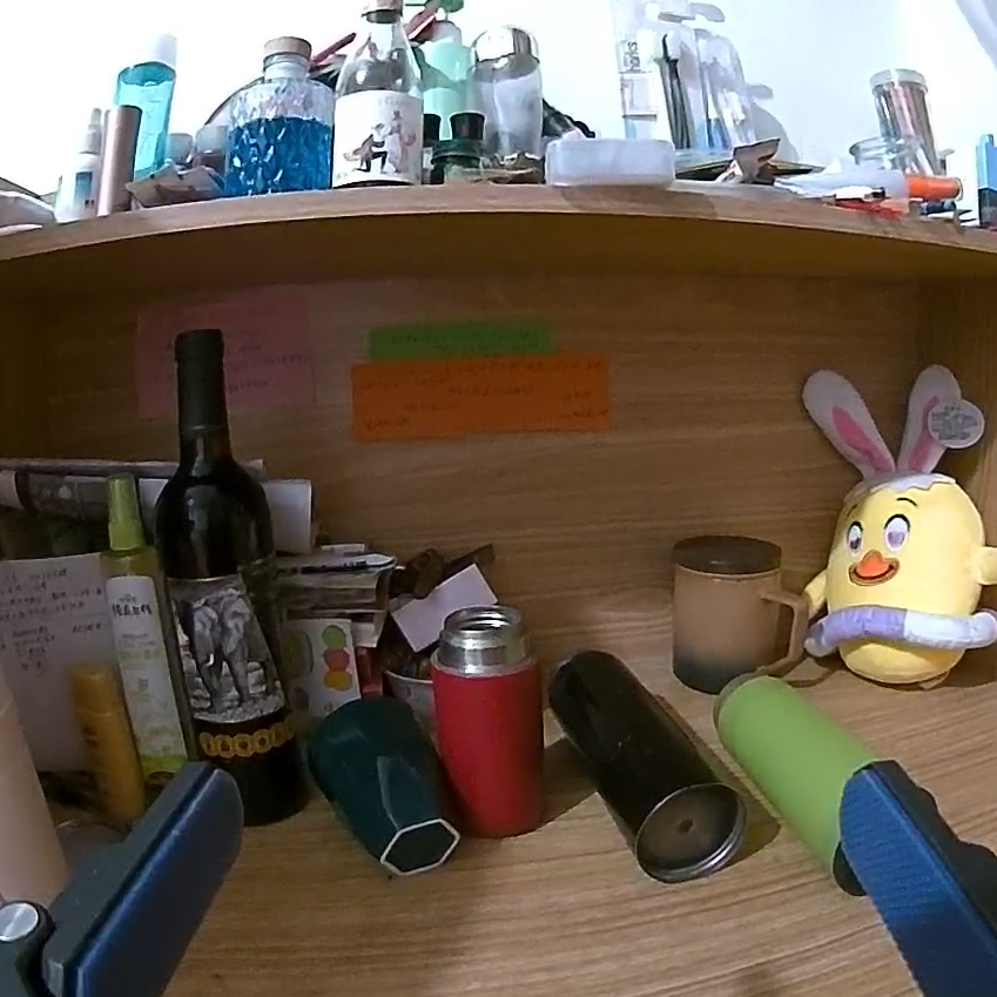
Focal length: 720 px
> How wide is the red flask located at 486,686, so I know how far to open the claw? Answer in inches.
The red flask located at 486,686: about 2.3 inches.
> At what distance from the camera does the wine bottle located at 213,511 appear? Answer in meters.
Approximately 0.365 meters.
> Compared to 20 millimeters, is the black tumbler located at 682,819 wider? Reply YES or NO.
YES
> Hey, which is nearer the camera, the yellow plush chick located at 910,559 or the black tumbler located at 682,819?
I'd say the black tumbler.
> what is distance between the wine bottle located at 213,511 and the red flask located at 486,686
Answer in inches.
They're about 7.0 inches apart.
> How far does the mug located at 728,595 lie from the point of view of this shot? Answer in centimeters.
About 54.5 centimeters.
